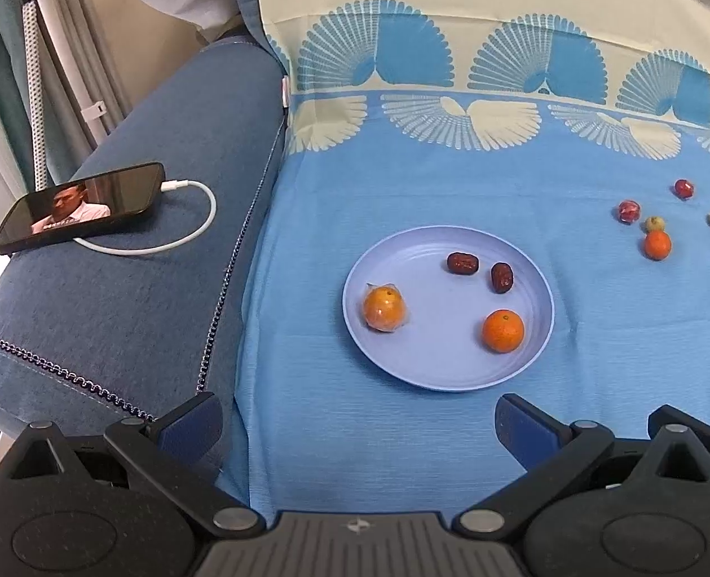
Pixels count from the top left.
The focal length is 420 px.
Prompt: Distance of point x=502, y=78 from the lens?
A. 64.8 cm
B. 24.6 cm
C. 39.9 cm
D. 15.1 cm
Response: A

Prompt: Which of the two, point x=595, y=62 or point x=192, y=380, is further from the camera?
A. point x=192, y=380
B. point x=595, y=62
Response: B

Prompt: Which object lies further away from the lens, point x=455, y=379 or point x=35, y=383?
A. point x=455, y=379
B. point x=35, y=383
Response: A

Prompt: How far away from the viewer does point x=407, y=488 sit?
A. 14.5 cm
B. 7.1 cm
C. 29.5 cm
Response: C

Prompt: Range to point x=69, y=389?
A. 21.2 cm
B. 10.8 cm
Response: A

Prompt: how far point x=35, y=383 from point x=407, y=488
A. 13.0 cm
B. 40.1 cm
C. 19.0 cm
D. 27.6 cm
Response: D

